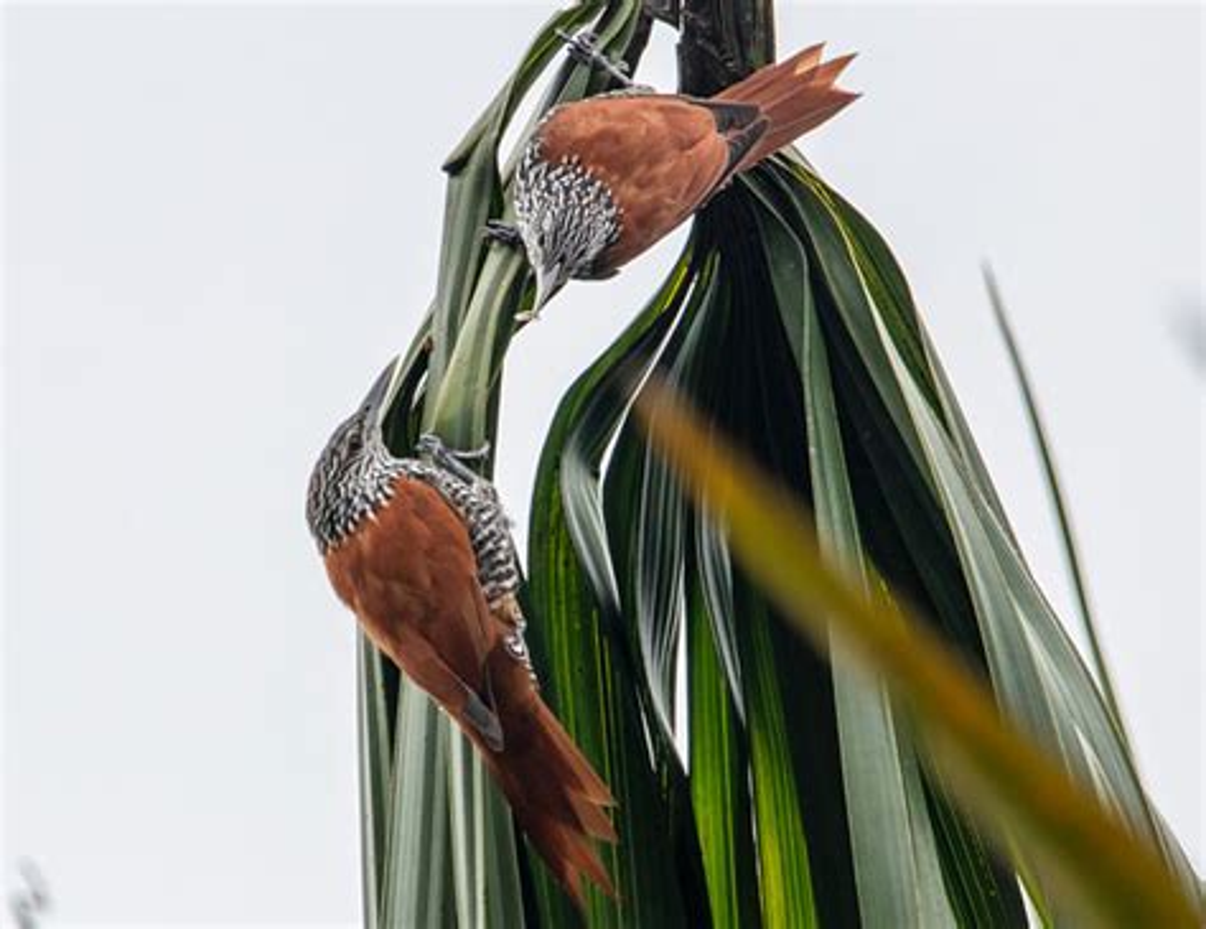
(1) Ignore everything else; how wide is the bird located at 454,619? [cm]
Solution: 5.1 cm
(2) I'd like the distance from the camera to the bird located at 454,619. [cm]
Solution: 92.3 cm
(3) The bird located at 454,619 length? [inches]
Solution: 7.1 in
